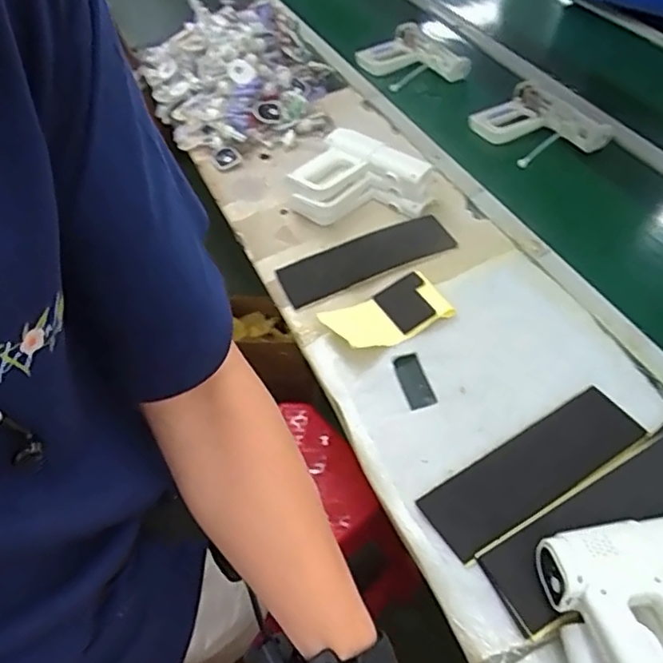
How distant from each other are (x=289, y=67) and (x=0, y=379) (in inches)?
50.21

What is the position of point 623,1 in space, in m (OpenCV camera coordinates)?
(0.737, -0.832, 1.476)

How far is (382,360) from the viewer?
2.833 ft

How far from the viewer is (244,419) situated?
0.36 meters

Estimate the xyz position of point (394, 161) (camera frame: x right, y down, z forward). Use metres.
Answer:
(0.114, -0.307, 1.058)

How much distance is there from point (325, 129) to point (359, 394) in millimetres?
711

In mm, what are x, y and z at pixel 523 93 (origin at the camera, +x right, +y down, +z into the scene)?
(409, -506, 1245)

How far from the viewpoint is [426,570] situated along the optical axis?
0.68 m

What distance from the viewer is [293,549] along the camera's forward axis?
1.182 feet

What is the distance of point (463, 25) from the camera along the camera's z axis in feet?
5.20

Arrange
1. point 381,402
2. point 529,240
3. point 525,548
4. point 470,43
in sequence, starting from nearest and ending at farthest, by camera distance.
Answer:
1. point 525,548
2. point 381,402
3. point 529,240
4. point 470,43

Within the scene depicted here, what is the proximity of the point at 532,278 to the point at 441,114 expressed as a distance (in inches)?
20.19

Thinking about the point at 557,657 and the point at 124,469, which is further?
the point at 557,657

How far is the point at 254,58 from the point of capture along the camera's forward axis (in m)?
1.30

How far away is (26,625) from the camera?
0.30 metres

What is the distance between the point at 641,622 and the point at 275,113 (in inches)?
43.38

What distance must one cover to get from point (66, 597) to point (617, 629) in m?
0.48

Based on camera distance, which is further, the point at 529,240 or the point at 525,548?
the point at 529,240

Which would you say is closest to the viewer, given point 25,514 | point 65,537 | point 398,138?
point 25,514

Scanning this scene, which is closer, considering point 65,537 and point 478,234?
point 65,537

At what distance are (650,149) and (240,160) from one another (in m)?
0.84

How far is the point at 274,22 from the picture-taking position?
1.41 meters

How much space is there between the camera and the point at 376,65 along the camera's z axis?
1459 mm
